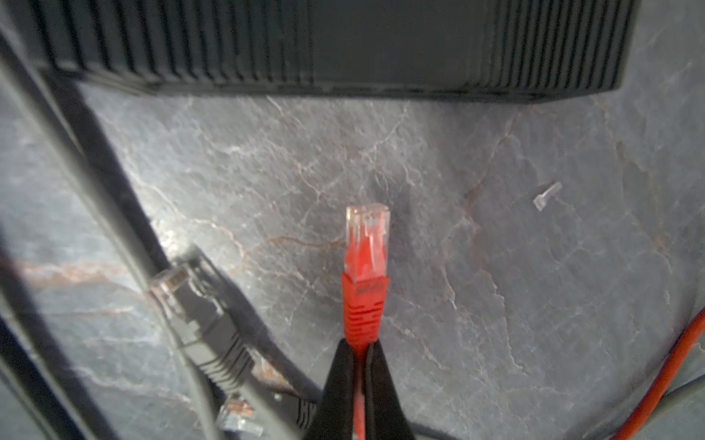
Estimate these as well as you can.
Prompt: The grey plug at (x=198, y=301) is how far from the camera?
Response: Seen from the camera, the grey plug at (x=198, y=301) lies at a depth of 3.2 inches.

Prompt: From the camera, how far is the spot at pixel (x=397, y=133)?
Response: The spot at pixel (x=397, y=133) lies at roughly 3.5 inches from the camera.

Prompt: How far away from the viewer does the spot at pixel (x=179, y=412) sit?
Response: The spot at pixel (x=179, y=412) sits 3.9 inches from the camera.

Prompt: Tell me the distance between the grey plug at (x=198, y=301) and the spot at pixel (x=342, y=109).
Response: The distance of the grey plug at (x=198, y=301) from the spot at pixel (x=342, y=109) is about 3.0 inches.

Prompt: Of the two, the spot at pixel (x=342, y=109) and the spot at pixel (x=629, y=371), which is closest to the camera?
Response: Of the spot at pixel (x=629, y=371) and the spot at pixel (x=342, y=109), the one nearer the lens is the spot at pixel (x=342, y=109).

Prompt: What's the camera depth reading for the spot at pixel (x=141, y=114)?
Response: Along the camera's viewing axis, the spot at pixel (x=141, y=114) is 2.8 inches out.

